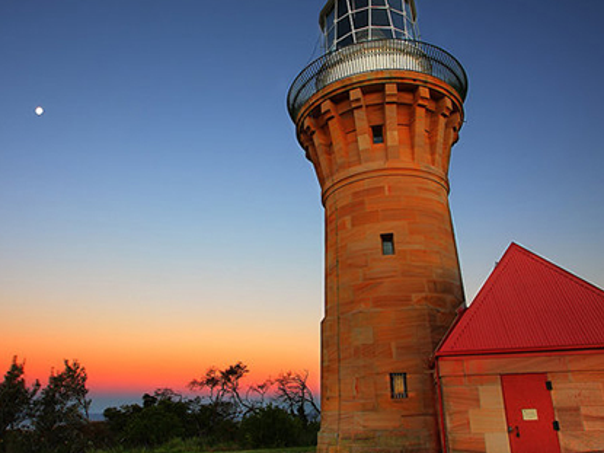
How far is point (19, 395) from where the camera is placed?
88.1ft

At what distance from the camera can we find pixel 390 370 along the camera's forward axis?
13.8 meters

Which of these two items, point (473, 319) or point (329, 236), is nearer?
point (473, 319)

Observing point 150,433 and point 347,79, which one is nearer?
point 347,79

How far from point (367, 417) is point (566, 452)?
5155 mm

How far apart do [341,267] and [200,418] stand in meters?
20.3

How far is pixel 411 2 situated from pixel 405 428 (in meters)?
15.9

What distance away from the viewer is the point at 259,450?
63.0ft

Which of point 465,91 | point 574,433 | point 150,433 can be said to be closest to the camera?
point 574,433

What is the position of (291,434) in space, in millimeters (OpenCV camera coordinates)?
(-480, 9550, 21399)

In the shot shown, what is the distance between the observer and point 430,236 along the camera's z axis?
1562 cm

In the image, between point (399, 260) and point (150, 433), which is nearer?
point (399, 260)

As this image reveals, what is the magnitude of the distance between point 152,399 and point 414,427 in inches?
964

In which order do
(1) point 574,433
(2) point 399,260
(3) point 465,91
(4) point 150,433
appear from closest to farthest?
(1) point 574,433 → (2) point 399,260 → (3) point 465,91 → (4) point 150,433

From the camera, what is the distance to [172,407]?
2975 centimetres

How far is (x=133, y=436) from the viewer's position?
84.9 ft

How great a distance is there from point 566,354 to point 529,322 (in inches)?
41.7

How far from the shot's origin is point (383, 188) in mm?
15782

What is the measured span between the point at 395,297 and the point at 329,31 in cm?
1139

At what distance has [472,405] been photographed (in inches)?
424

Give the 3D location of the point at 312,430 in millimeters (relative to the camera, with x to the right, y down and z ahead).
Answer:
(524, 10717, 24576)

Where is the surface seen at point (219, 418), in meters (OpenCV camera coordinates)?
(-5.57, 12.85, 30.94)

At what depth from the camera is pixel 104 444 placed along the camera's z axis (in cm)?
2625
